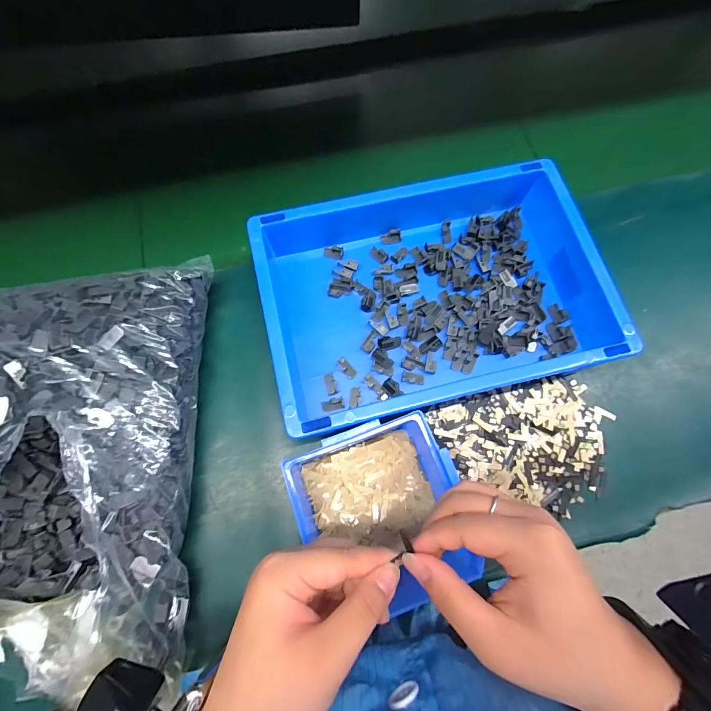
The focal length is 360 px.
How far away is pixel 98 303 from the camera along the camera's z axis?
305 millimetres

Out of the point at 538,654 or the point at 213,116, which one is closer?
the point at 538,654

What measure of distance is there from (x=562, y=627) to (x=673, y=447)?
0.289 meters

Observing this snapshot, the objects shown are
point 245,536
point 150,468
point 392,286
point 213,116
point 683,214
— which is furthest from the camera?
point 213,116

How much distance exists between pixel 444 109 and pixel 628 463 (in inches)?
23.55

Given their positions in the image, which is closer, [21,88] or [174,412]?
[174,412]

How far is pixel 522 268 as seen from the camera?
37.7 cm

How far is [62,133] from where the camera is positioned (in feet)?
1.715

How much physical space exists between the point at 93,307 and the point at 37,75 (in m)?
0.441

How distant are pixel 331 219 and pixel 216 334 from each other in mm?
174

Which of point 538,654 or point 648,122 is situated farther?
point 648,122

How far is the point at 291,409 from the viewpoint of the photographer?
0.284m

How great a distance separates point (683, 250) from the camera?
42.1 cm

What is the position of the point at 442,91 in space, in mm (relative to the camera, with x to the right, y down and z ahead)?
(144, -437, 594)

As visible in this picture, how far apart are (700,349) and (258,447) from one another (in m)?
0.473

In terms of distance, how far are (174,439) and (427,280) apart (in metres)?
0.282

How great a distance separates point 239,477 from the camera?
13.31 inches

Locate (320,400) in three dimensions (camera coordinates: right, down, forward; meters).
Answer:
(-0.033, 0.042, 0.339)

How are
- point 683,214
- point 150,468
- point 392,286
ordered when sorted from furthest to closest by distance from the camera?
point 683,214 > point 392,286 > point 150,468

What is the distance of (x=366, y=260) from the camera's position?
37.8cm

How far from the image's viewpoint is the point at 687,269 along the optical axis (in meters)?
0.417

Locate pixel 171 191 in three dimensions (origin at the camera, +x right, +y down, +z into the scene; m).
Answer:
(-0.235, -0.210, 0.458)

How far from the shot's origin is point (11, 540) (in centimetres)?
28.2
